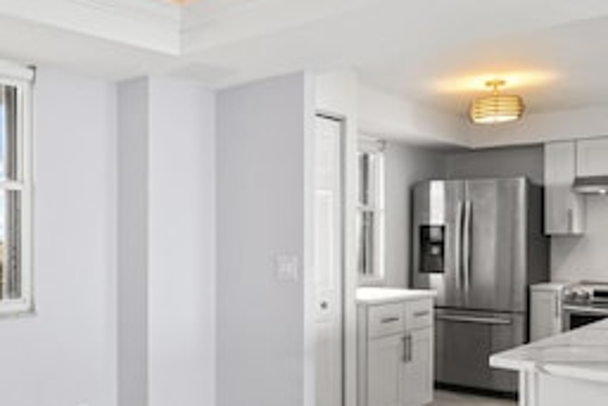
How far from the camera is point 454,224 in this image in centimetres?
670

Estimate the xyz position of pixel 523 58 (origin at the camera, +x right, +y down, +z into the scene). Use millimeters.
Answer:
(1315, -878, 4817)

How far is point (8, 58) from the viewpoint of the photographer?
134 inches

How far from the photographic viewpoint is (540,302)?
6.51 meters

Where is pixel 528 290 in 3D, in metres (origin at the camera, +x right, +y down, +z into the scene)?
(1.89, 0.79, 6.56)

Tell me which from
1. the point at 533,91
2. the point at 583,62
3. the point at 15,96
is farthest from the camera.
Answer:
the point at 533,91

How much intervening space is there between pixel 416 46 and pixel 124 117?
5.18 ft

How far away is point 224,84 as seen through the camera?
4.10m

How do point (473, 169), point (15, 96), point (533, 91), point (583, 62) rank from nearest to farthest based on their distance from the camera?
1. point (15, 96)
2. point (583, 62)
3. point (533, 91)
4. point (473, 169)

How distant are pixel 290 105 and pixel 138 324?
143cm

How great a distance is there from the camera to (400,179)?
6.93m

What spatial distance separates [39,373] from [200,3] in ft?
6.59

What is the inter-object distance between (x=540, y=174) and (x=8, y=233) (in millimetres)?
5202

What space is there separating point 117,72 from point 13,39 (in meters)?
0.72

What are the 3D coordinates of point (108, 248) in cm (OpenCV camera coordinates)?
(-111, 25, 390)

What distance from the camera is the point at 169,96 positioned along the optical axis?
154 inches

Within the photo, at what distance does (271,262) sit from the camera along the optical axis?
3931 millimetres

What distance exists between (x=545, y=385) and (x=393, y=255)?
423 centimetres

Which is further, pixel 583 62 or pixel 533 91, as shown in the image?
pixel 533 91

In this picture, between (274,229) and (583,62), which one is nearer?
(274,229)

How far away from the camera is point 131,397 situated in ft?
12.4

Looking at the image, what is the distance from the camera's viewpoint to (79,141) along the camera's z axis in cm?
377

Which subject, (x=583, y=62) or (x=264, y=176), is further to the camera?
(x=583, y=62)
